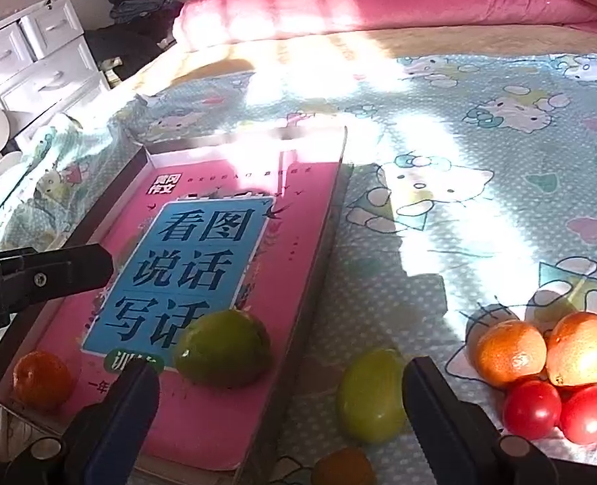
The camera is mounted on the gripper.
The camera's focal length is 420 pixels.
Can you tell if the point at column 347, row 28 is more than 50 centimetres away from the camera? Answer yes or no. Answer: yes
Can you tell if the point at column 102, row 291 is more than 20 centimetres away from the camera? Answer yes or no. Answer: yes
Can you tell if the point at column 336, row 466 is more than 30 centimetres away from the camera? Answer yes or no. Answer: no
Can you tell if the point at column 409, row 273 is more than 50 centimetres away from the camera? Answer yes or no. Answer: no
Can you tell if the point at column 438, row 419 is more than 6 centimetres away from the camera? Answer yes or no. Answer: yes
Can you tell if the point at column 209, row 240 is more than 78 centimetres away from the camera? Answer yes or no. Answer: no
